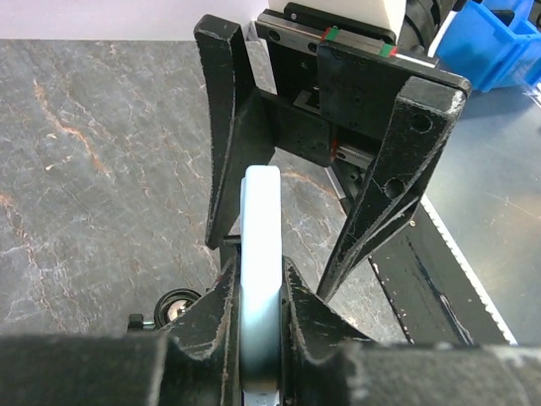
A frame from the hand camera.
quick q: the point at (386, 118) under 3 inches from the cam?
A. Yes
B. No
B
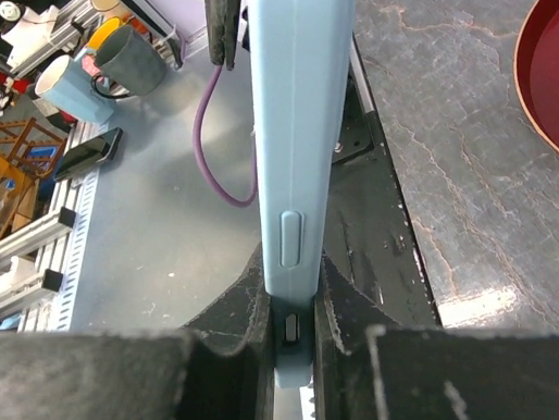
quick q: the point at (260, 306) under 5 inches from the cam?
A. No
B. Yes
B
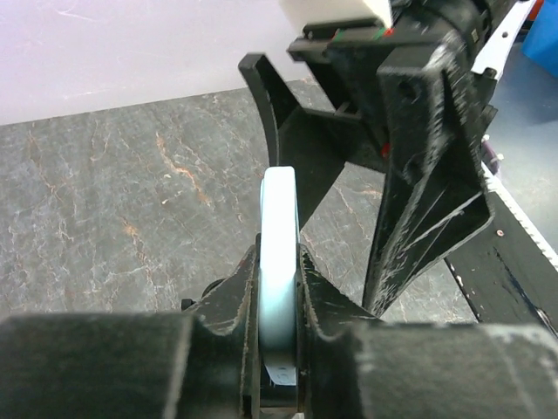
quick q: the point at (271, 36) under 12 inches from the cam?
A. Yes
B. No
B
